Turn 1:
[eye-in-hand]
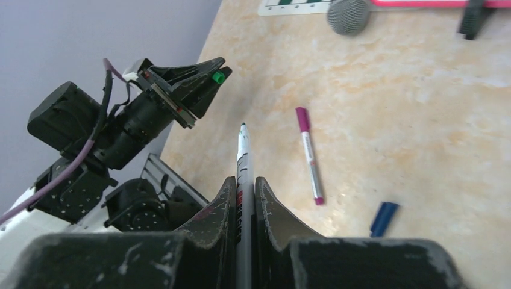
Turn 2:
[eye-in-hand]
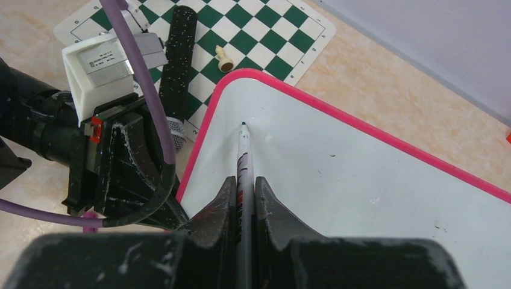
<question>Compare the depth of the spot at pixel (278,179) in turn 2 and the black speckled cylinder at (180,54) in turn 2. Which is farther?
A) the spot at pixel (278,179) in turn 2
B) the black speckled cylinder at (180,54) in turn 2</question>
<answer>B</answer>
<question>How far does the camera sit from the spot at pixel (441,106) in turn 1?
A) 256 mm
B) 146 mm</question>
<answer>A</answer>
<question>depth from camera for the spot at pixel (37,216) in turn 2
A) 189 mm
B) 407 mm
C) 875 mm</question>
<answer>A</answer>
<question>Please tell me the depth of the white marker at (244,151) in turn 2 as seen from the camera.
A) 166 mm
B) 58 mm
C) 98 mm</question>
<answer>A</answer>
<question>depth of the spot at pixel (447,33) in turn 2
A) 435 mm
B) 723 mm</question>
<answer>A</answer>
